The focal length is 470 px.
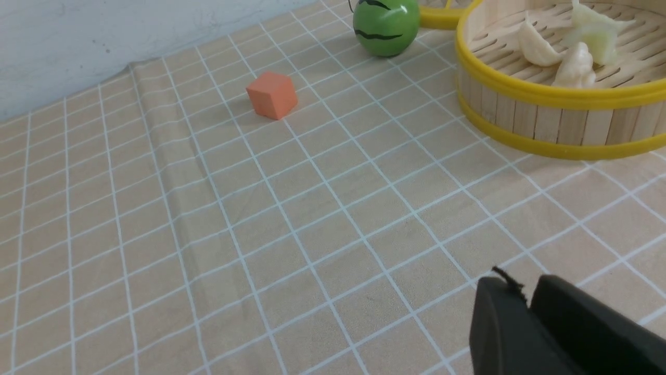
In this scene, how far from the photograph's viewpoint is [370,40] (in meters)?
0.533

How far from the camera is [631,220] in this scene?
0.344 m

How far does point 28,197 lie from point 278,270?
1.043 feet

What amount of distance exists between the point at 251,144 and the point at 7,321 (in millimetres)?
264

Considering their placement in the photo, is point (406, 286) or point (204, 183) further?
point (204, 183)

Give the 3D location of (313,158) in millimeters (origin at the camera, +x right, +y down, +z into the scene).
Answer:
(-21, -34, 459)

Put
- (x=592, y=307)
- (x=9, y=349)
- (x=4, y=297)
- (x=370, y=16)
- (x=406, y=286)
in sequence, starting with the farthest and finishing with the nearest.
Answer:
(x=370, y=16), (x=4, y=297), (x=9, y=349), (x=406, y=286), (x=592, y=307)

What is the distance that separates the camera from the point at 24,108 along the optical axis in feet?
2.084

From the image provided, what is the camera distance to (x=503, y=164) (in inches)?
15.96

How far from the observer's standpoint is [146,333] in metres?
0.359

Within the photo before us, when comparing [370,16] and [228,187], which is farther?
[370,16]

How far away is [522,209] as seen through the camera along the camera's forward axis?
0.369m

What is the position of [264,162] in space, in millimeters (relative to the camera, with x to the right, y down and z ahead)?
(-71, -31, 468)

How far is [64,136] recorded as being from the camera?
22.68 inches

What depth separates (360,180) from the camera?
0.425 m

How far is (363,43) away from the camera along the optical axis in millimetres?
542

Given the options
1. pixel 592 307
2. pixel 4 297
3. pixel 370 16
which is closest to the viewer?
pixel 592 307

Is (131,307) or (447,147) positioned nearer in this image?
(131,307)

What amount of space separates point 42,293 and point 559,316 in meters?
0.435

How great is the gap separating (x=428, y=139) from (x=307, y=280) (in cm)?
18.1

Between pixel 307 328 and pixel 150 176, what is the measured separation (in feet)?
0.843

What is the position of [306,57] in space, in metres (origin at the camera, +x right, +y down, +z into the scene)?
(-0.037, -0.172, 0.593)

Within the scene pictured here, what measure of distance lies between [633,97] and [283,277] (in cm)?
29.5
